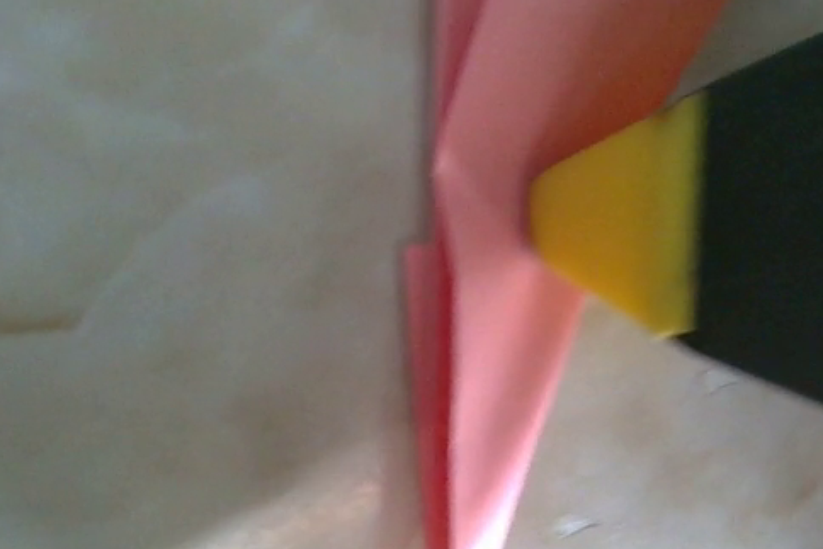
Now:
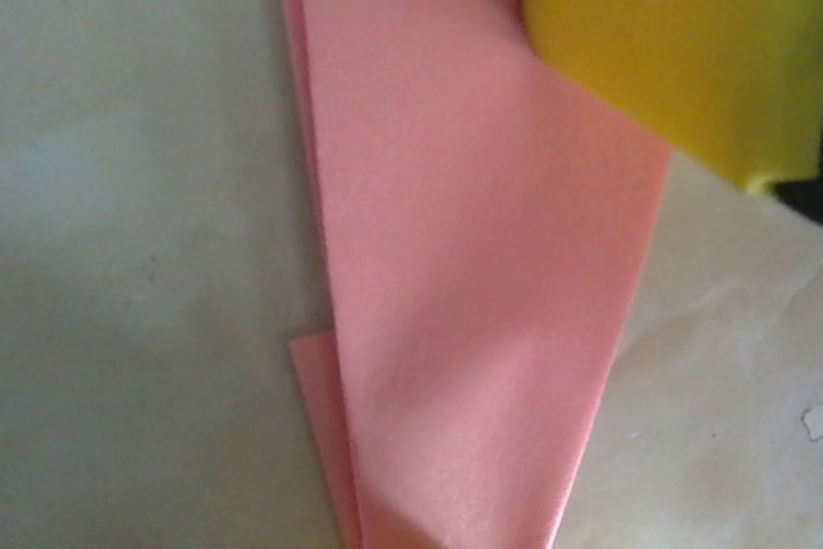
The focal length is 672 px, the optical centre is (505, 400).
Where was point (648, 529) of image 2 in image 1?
[591, 448]
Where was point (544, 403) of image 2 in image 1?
[521, 350]
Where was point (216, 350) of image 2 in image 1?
[329, 303]
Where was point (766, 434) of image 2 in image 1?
[674, 386]
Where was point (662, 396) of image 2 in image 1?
[599, 353]
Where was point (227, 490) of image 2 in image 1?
[328, 391]
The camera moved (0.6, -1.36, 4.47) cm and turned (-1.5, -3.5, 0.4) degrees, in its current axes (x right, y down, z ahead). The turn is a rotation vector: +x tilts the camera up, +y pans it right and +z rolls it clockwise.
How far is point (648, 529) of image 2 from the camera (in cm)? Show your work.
Same point in image 1: (591, 448)
Lens distortion: small
Without the rotation = (591, 448) rotated by (1.5, 3.5, -0.4) degrees = (633, 430)
Shift in y = 430 − 529 = -99 px
Pixels from centre = 430 − 400 = 30 px
Depth = (focal length × move down − pixels from centre × move ahead) ÷ shift = (672 × (-1.36) − 30 × 4.47) ÷ (-99) = (-913.92 − 134.1) ÷ (-99) = -1048.02 ÷ (-99) = 10.6 cm
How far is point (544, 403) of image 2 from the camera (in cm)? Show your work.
Same point in image 1: (521, 350)
Lens distortion: small
Without the rotation = (521, 350) rotated by (1.5, 3.5, -0.4) degrees = (562, 332)
Shift in y = 332 − 403 = -71 px
Pixels from centre = 332 − 400 = -68 px
Depth = (focal length × move down − pixels from centre × move ahead) ÷ shift = (672 × (-1.36) − (-68) × 4.47) ÷ (-71) = (-913.92 − (-303.96)) ÷ (-71) = -609.96 ÷ (-71) = 8.6 cm
